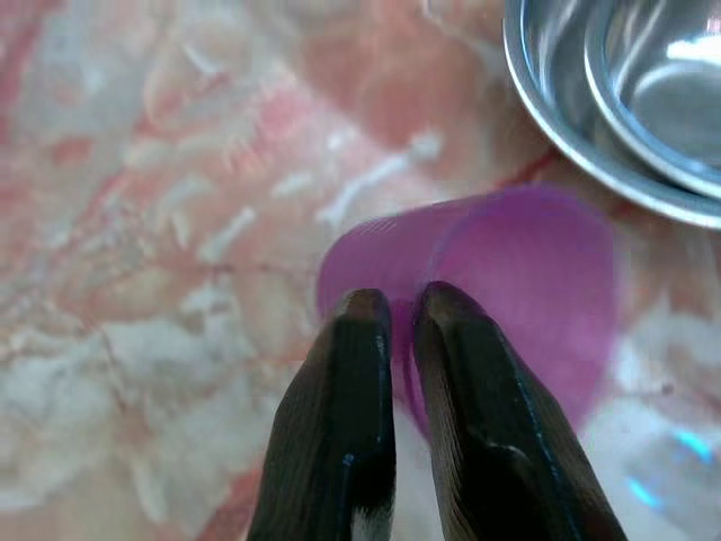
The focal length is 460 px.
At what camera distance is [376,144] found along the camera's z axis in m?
0.235

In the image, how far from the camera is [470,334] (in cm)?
7.3

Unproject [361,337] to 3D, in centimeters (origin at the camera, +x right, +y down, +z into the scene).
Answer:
(0.0, 1.1, 7.3)

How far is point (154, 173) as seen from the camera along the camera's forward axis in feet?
0.826

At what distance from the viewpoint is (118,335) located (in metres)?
0.229

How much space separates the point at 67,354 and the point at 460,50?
0.259 meters

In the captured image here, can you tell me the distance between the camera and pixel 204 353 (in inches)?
8.65

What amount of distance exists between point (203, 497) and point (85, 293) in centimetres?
12.2

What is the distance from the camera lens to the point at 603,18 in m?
0.186

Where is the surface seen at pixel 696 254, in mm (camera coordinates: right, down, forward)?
(145, -8, 196)

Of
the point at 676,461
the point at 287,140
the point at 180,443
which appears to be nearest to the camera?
the point at 676,461

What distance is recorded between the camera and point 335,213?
0.228m

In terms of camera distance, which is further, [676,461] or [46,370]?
[46,370]

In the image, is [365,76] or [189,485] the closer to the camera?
[189,485]

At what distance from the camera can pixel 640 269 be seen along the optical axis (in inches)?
7.80

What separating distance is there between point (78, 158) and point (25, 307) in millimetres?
89

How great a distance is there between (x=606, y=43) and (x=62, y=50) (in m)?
0.314

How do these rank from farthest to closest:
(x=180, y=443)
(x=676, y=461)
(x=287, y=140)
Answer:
(x=287, y=140) > (x=180, y=443) > (x=676, y=461)

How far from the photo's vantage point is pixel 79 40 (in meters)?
0.289

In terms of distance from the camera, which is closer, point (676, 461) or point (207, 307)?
point (676, 461)

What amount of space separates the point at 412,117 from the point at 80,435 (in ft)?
0.748

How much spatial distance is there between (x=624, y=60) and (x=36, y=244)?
1.031ft

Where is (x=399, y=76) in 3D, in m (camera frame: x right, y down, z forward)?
(0.019, -0.105, 0.244)
